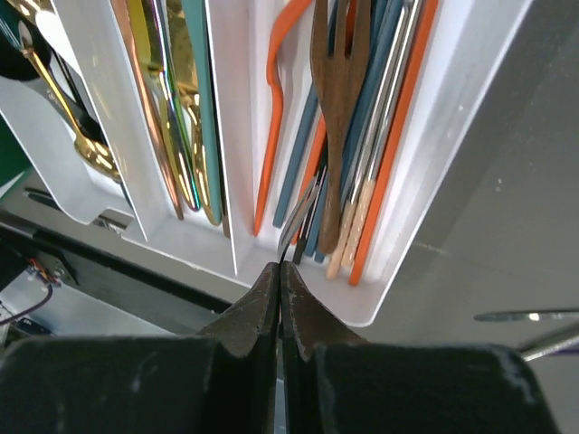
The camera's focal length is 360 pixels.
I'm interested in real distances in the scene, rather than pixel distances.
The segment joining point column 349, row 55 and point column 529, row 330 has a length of 22.0 centimetres.
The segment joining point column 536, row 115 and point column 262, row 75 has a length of 12.3 centimetres.
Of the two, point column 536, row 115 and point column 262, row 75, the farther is point column 262, row 75.
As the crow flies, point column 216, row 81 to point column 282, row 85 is 3.6 centimetres.
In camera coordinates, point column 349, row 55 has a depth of 14.9 centimetres.
